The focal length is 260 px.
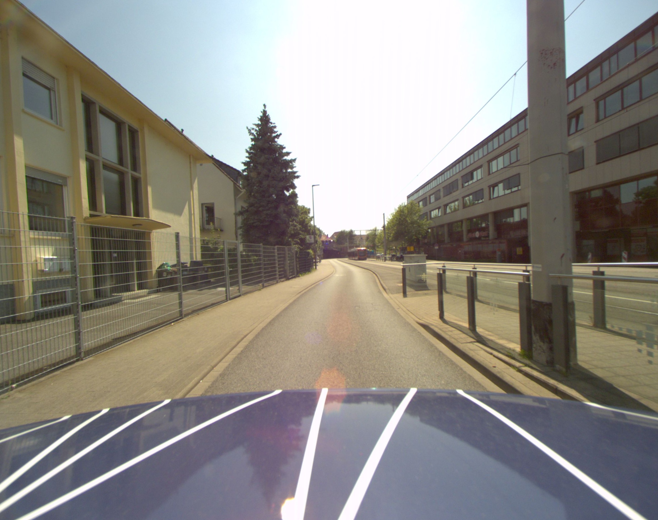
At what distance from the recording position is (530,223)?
3.06 metres

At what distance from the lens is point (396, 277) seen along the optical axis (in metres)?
18.2

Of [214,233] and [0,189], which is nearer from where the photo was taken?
[0,189]

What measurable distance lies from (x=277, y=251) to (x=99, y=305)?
8125mm

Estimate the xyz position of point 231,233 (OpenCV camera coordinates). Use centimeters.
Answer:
(-804, -220, 2140)

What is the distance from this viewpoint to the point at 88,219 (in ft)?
26.5

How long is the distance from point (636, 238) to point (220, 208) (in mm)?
38458

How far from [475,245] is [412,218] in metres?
16.5

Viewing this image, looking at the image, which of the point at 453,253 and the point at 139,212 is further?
the point at 453,253

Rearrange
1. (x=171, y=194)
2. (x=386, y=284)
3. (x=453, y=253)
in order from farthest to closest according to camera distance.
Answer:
(x=453, y=253), (x=386, y=284), (x=171, y=194)

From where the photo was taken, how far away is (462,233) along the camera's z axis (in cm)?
4832

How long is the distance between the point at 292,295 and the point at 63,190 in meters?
7.84

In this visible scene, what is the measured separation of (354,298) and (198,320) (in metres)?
5.81

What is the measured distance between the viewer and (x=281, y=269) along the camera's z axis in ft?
59.9

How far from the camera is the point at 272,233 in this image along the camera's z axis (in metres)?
18.4

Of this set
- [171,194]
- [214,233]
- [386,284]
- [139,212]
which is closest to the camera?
[139,212]

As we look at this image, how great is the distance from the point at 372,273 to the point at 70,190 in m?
20.3

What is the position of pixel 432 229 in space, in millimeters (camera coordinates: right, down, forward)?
(23841, -6996, 60515)

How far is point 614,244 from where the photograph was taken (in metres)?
26.4

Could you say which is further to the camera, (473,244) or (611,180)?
(473,244)

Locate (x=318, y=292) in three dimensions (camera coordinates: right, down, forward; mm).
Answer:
(-474, 1479, 11981)

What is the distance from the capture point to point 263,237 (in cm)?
1863

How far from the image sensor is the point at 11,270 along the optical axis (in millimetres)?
6004
